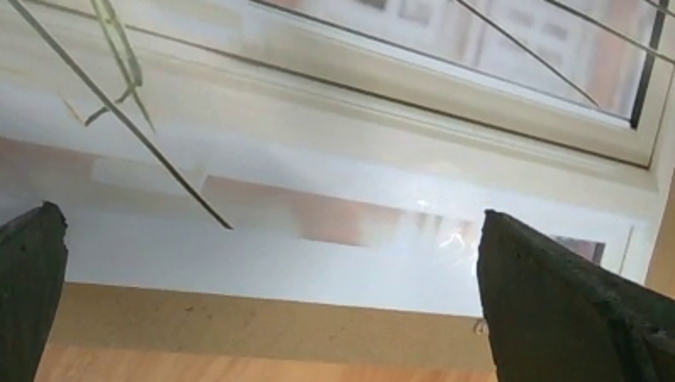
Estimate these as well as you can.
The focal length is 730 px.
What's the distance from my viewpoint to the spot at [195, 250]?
The spot at [195, 250] appears at a camera distance of 0.172 m.
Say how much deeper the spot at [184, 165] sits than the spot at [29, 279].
Compared with the spot at [29, 279], the spot at [184, 165] is farther from the lens by 0.039 m.
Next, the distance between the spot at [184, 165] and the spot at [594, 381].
The vector from the spot at [184, 165] to the spot at [594, 381] has a length of 0.099 m.
